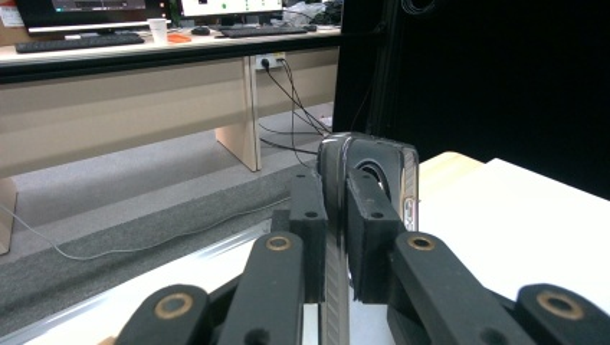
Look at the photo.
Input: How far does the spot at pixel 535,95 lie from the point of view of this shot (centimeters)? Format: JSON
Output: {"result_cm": 103.9}
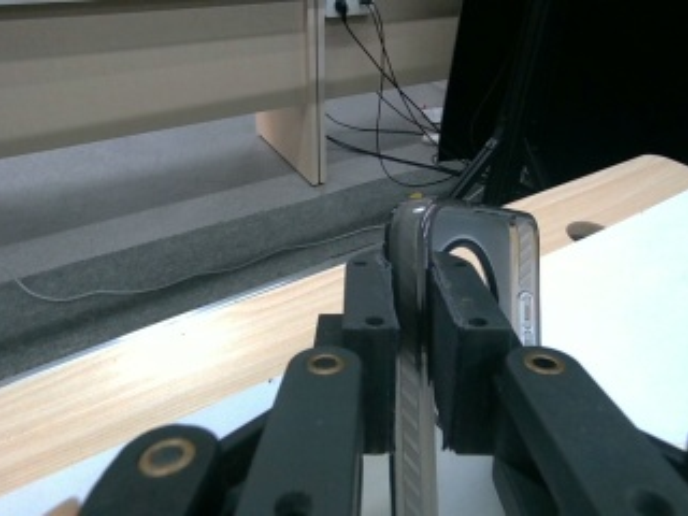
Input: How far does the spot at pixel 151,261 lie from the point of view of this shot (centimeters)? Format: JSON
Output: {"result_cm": 148.0}
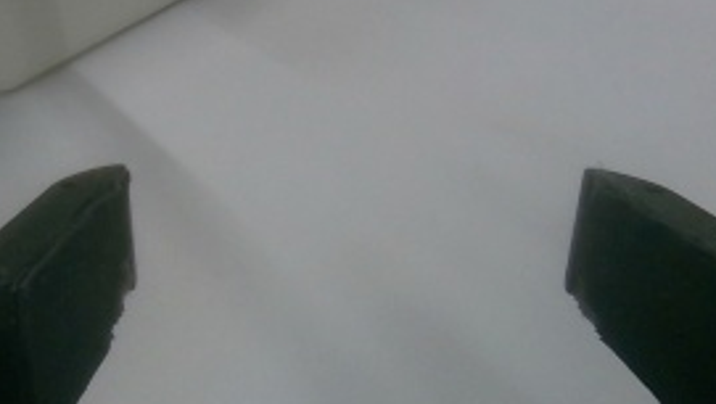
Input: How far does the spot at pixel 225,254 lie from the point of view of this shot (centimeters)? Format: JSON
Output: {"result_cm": 24.7}
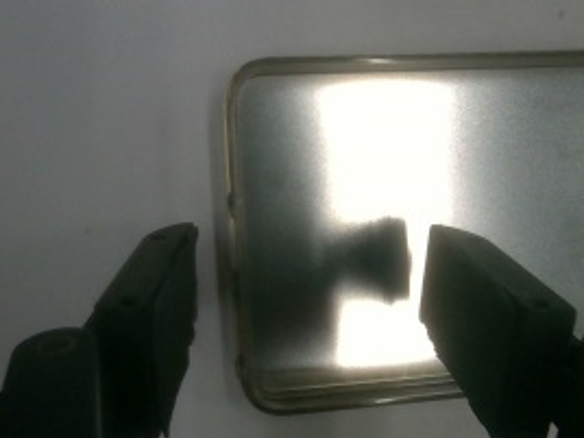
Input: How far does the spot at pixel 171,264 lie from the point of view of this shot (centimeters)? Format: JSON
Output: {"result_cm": 7.7}
